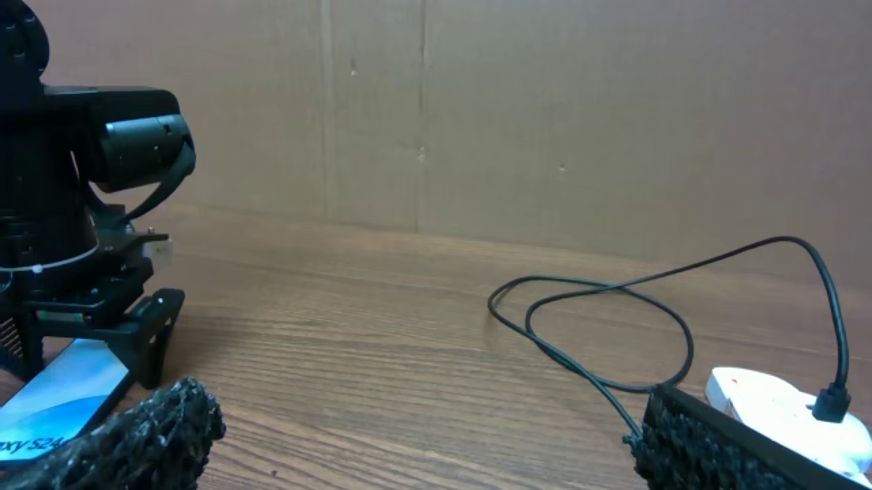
how much do we shift the wrist sideways to center the fingers on the connector right 25.0 centimeters
